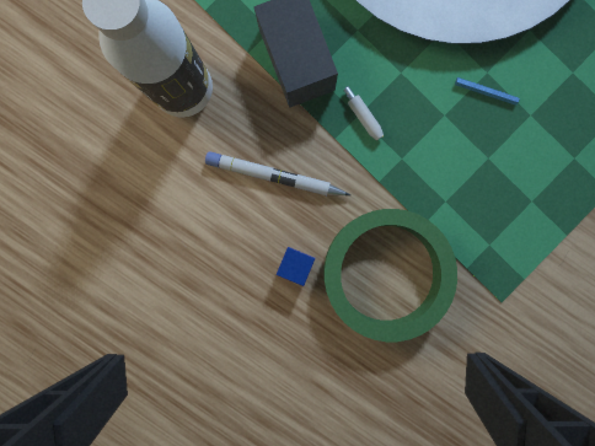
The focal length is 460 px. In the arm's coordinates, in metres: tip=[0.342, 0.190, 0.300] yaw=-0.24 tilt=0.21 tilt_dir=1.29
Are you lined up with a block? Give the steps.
Block: at (296, 47)
Going straight down, the gripper lands at: (305, 290)
Offset right in the picture ≈ -0.005 m
Offset up in the picture ≈ 0.181 m
Picture right, in the arm's axes = (cos(yaw), sin(yaw)) = (cos(-0.24), sin(-0.24)) = (0.971, -0.238)
Picture up, in the arm's axes = (-sin(yaw), cos(yaw)) = (0.238, 0.971)
Move = offset right × picture right + offset up × picture up = -0.005 × (0.971, -0.238) + 0.181 × (0.238, 0.971) = (0.038, 0.177) m
New position = tip + move = (0.342, 0.190) + (0.038, 0.177) = (0.380, 0.367) m
Distance to move = √(0.038² + 0.177²) = 0.181 m
Lined up (within 0.02 m)? 0.181 ≥ 0.02, so no
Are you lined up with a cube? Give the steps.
Cube: at (295, 266)
Going straight down, the gripper lands at: (305, 290)
Offset right in the picture ≈ -0.006 m
Offset up in the picture ≈ 0.020 m
Picture right, in the arm's axes = (cos(yaw), sin(yaw)) = (cos(-0.24), sin(-0.24)) = (0.971, -0.238)
Picture up, in the arm's axes = (-sin(yaw), cos(yaw)) = (0.238, 0.971)
Move = offset right × picture right + offset up × picture up = -0.006 × (0.971, -0.238) + 0.020 × (0.238, 0.971) = (-0.001, 0.021) m
New position = tip + move = (0.342, 0.190) + (-0.001, 0.021) = (0.341, 0.211) m
Distance to move = √((-0.001)² + 0.021²) = 0.021 m
Lined up (within 0.02 m)? 0.021 ≥ 0.02, so no
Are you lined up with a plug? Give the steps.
Plug: at (364, 114)
Going straight down, the gripper lands at: (305, 290)
Offset right in the picture ≈ 0.047 m
Offset up in the picture ≈ 0.138 m
Picture right, in the arm's axes = (cos(yaw), sin(yaw)) = (cos(-0.24), sin(-0.24)) = (0.971, -0.238)
Picture up, in the arm's axes = (-sin(yaw), cos(yaw)) = (0.238, 0.971)
Move = offset right × picture right + offset up × picture up = 0.047 × (0.971, -0.238) + 0.138 × (0.238, 0.971) = (0.078, 0.123) m
New position = tip + move = (0.342, 0.190) + (0.078, 0.123) = (0.420, 0.313) m
Distance to move = √(0.078² + 0.123²) = 0.146 m
Lined up (within 0.02 m)? 0.146 ≥ 0.02, so no
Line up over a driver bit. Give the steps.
Driver bit: at (487, 91)
Going straight down, the gripper lands at: (305, 290)
Offset right in the picture ≈ 0.147 m
Offset up in the picture ≈ 0.158 m
Picture right, in the arm's axes = (cos(yaw), sin(yaw)) = (cos(-0.24), sin(-0.24)) = (0.971, -0.238)
Picture up, in the arm's axes = (-sin(yaw), cos(yaw)) = (0.238, 0.971)
Move = offset right × picture right + offset up × picture up = 0.147 × (0.971, -0.238) + 0.158 × (0.238, 0.971) = (0.180, 0.118) m
New position = tip + move = (0.342, 0.190) + (0.180, 0.118) = (0.522, 0.308) m
Distance to move = √(0.180² + 0.118²) = 0.215 m
Lined up before the move (within 0.02 m)? 0.215 ≥ 0.02, so no
